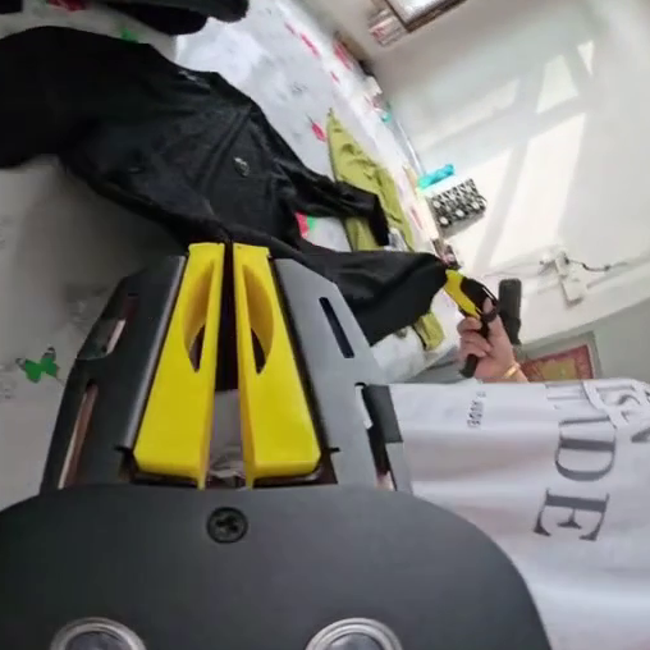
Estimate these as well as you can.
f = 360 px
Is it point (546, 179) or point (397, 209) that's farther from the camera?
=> point (546, 179)
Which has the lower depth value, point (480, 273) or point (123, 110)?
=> point (123, 110)
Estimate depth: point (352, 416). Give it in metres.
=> 0.077 m
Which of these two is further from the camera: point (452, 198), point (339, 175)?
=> point (452, 198)
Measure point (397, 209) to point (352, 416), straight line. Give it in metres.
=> 1.190 m
